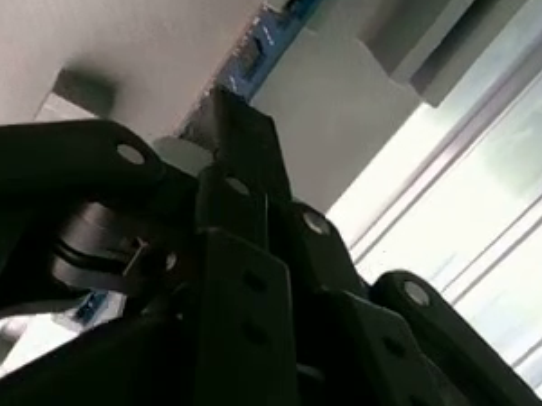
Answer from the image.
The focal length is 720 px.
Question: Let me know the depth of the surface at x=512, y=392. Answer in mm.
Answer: 114 mm, roughly.

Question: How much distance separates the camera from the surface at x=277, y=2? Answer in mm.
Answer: The surface at x=277, y=2 sits about 160 mm away.

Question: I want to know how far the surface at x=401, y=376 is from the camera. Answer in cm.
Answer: 9.5 cm.

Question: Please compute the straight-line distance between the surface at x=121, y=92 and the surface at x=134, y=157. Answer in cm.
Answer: Estimated: 8.2 cm.

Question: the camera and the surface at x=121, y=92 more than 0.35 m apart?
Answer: No.

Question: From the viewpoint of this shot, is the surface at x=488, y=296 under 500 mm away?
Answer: Yes.

